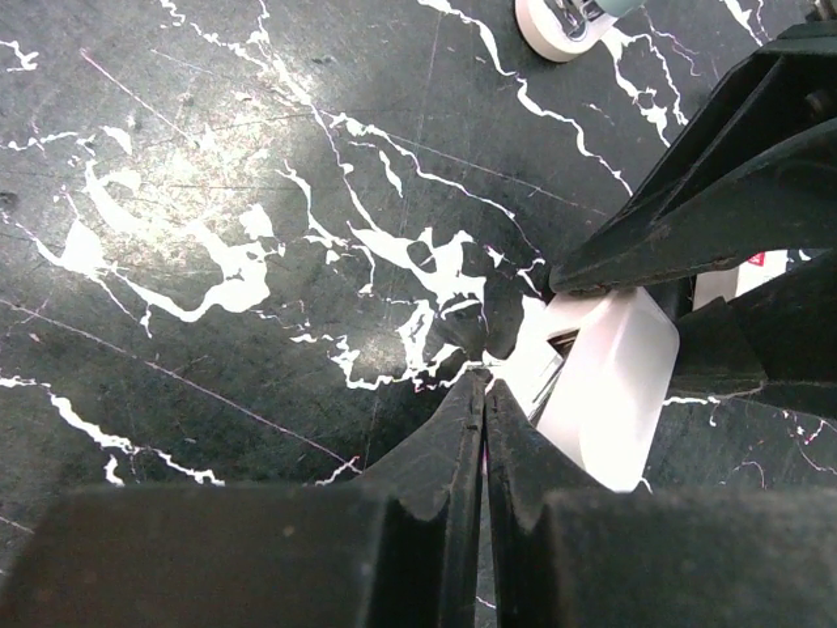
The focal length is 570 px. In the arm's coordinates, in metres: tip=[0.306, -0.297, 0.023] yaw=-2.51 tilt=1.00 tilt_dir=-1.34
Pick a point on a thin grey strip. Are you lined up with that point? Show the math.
Thin grey strip: pixel (544, 394)
Where the gripper would land, going straight down: (465, 383)
Gap right in the image ≈ 0.012 m
Gap up in the image ≈ -0.002 m
Image right, in the arm's axes = (cos(yaw), sin(yaw)) = (cos(-2.51), sin(-2.51)) = (-0.807, -0.590)
Image up, in the arm's axes = (-sin(yaw), cos(yaw)) = (0.590, -0.807)
Move = gap right · image right + gap up · image up = 0.012 · (-0.807, -0.590) + (-0.002) · (0.590, -0.807) = (-0.011, -0.005) m
Target = tip + move = (0.306, -0.297) + (-0.011, -0.005) = (0.295, -0.302) m
Length of the move = √((-0.011)² + (-0.005)²) = 0.012 m
Lined up (within 0.02 m)? 0.012 < 0.02, so yes
